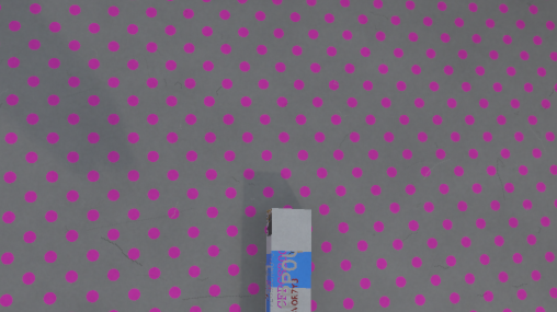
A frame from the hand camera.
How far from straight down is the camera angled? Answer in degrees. 17
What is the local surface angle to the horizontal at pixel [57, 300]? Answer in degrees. 0
